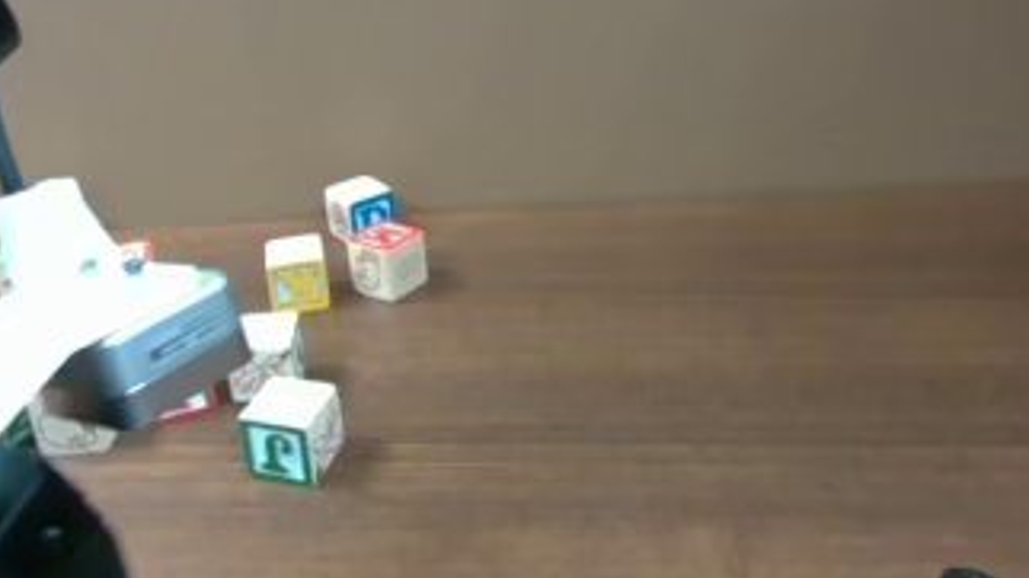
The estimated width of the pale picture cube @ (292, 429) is 1.7 inches.
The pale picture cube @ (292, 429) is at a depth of 15.7 inches.
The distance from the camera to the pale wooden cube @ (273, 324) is 18.4 inches.
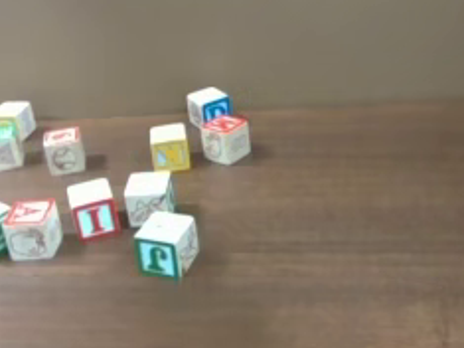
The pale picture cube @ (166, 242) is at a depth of 15.7 inches.
